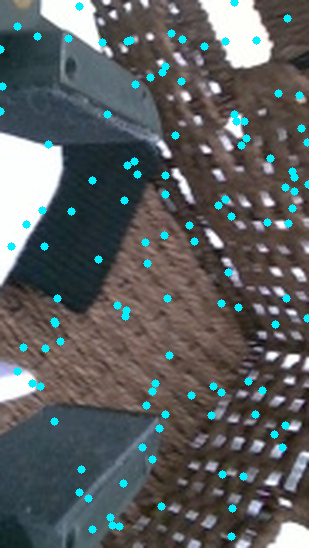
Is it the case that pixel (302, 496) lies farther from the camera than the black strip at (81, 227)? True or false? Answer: True.
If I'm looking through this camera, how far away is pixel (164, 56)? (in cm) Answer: 20.4 centimetres.
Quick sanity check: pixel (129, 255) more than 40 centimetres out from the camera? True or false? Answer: False.
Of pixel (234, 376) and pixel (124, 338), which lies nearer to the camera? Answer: Pixel (124, 338).
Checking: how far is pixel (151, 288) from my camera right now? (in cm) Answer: 25.6 centimetres.
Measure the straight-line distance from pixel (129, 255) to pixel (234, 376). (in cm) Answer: 9.1 centimetres.
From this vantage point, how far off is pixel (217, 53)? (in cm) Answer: 19.2 centimetres.
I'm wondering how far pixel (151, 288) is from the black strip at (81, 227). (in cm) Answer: 7.3 centimetres.
